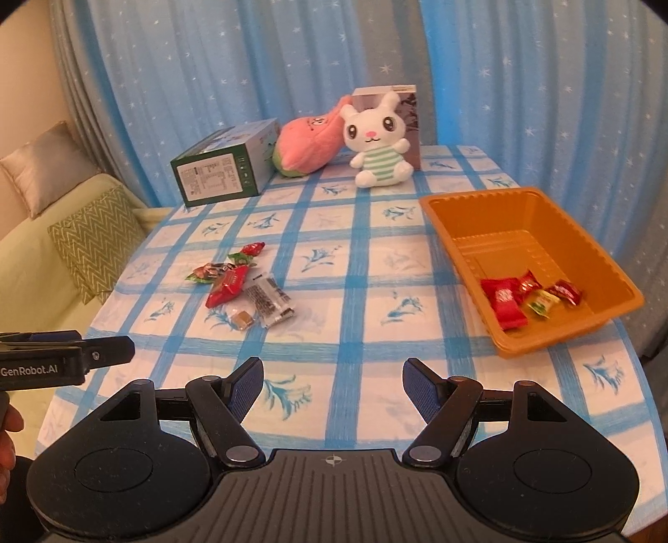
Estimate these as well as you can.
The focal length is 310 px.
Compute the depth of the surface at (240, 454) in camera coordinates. Approximately 56 mm
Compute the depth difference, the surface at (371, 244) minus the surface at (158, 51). Approximately -315 mm
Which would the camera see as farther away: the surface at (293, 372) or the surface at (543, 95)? The surface at (543, 95)
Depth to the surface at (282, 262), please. Approximately 469 mm
